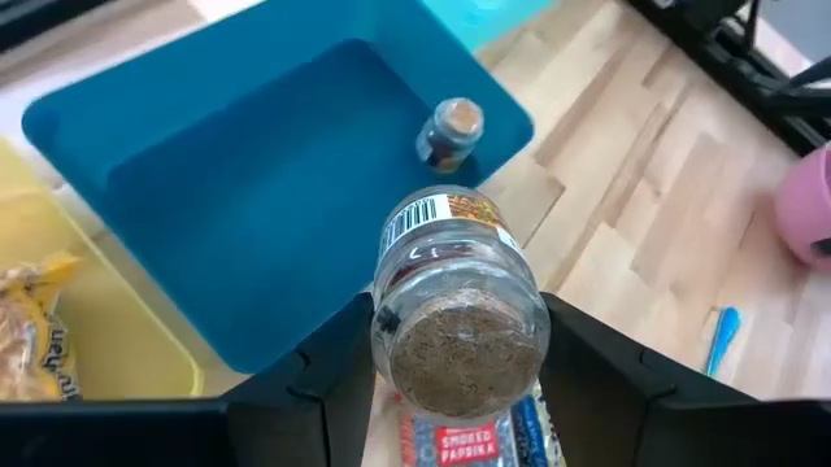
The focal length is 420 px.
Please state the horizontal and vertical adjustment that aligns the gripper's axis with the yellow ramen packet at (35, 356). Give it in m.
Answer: 0.196 m to the left and 0.067 m down
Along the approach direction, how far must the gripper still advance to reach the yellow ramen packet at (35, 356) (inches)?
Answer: 2.9 in
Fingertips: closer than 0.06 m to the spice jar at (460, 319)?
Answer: Yes
